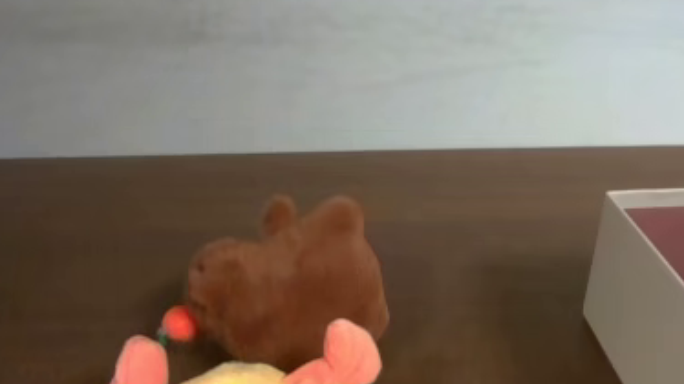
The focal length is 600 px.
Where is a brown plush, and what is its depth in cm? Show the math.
Location: (282, 284)
Opposite edges: (193, 317), (371, 251)
Size in the image = sqrt((371 - 193)**2 + (317 - 251)**2) = 190 px
Actual size ~ 11.1 cm
Depth = focal length * actual size / size in the image = 600 * 11.1 / 190 = 35.1 cm
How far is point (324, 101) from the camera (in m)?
0.596
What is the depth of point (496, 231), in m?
0.489
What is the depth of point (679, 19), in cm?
59.1
